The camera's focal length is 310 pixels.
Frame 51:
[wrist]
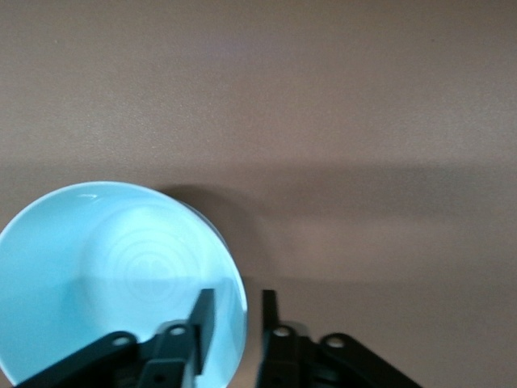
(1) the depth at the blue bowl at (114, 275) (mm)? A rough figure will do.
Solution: 170 mm
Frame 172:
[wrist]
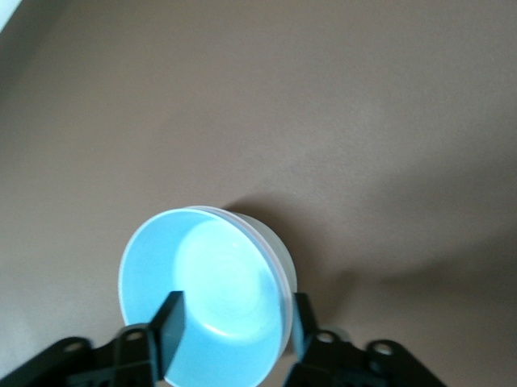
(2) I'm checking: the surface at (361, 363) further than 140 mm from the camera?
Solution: no
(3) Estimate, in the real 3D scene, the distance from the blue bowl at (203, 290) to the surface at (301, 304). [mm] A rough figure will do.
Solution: 113 mm
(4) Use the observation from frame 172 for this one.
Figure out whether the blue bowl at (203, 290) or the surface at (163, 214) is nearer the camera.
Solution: the surface at (163, 214)
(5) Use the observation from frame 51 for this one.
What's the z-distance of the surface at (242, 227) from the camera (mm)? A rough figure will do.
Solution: 173 mm
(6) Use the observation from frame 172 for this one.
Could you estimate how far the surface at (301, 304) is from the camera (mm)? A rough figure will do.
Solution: 140 mm
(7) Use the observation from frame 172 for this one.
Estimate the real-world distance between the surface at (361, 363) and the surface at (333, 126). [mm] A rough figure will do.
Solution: 146 mm
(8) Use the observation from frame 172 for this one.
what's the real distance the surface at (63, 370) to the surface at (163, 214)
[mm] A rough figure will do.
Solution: 103 mm
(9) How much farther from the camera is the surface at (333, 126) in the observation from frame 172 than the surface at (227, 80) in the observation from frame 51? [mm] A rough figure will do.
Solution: 43 mm
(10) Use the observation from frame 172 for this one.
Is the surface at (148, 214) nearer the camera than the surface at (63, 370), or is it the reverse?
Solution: the surface at (63, 370)
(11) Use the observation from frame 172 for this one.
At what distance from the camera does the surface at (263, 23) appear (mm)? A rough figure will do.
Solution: 222 mm
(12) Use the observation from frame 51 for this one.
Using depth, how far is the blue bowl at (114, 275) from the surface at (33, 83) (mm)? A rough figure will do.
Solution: 113 mm
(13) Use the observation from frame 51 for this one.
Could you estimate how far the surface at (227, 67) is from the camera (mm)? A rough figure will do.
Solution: 164 mm
